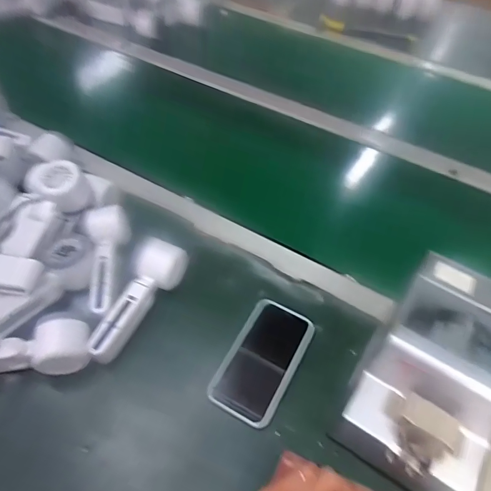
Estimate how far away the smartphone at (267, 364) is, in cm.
48.0
